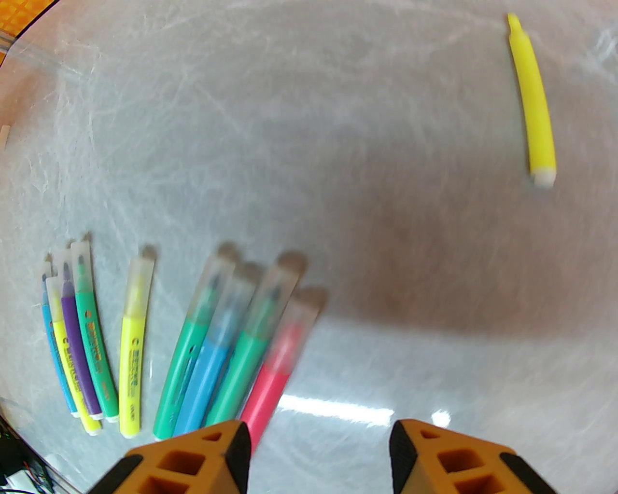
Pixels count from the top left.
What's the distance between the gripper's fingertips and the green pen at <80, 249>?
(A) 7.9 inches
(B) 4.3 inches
A
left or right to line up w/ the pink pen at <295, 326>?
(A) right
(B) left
B
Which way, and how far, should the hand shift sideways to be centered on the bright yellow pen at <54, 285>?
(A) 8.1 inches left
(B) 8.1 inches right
A
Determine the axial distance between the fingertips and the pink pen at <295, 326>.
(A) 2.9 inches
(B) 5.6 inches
A
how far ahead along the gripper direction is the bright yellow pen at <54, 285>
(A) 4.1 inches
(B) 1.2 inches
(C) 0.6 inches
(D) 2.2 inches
A
